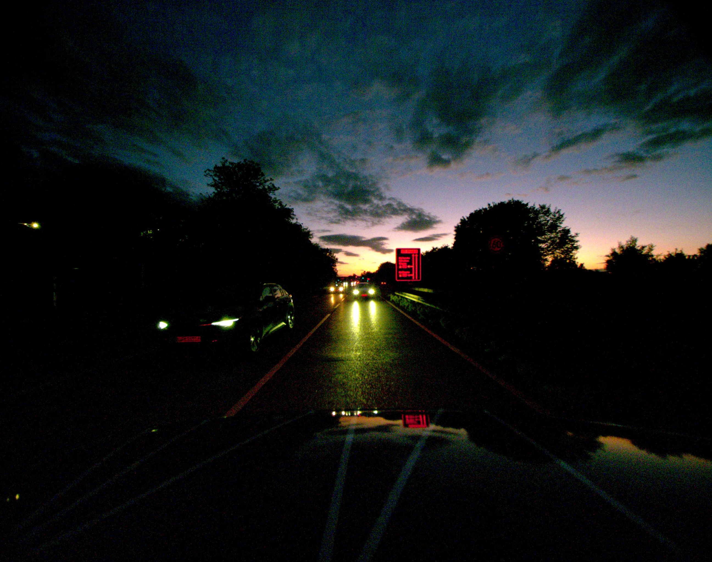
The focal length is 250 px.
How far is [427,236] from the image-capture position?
25.0m

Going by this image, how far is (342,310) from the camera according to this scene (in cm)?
1478

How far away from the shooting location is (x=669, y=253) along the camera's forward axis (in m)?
48.5

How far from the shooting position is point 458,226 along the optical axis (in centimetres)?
3875

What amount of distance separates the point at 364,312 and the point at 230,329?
8.91 m

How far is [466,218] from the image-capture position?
36.7m

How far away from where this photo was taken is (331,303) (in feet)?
63.6

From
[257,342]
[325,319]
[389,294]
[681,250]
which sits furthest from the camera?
[681,250]

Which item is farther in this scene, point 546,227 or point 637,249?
point 637,249

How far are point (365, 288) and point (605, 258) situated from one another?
1156 inches

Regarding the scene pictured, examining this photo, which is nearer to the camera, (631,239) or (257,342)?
(257,342)

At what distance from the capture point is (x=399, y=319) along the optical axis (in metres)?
10.8

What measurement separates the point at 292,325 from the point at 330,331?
52.3 inches

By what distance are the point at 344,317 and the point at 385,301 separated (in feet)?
28.3

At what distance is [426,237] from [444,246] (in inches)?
1304

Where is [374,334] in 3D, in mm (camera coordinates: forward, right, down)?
(7980, 552, 1603)

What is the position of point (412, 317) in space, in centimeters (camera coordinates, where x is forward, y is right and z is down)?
(1115, 246, 151)

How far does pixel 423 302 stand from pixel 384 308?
11.1 ft

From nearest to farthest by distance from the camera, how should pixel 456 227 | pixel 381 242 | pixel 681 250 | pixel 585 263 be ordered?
pixel 381 242
pixel 456 227
pixel 681 250
pixel 585 263

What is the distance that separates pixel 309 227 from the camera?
6075cm

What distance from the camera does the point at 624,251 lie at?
91.4 ft

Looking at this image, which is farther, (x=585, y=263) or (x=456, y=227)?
(x=585, y=263)

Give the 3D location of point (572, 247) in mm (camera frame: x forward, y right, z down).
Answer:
(25653, 22059, -3739)
